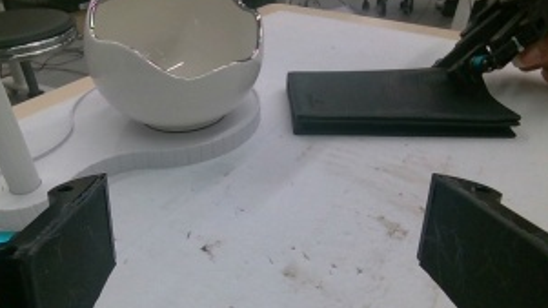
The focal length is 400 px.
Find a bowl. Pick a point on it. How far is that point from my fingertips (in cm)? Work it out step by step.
Where the fingertips would meet: at (265, 217), depth ≈ 11.4 cm
Bowl: at (173, 39), depth ≈ 34.5 cm
Forward = object depth − fingertip depth = 34.5 − 11.4 = 23.1 cm
Right of the fingertips ≈ -6.0 cm
Down from the fingertips ≈ -14.1 cm
Distance = √(forward² + right² + down²) = √(23.1² + (-6.0)² + (-14.1)²) = 27.7 cm
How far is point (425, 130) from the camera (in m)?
0.332
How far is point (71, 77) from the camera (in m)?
2.066
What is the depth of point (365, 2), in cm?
307.9
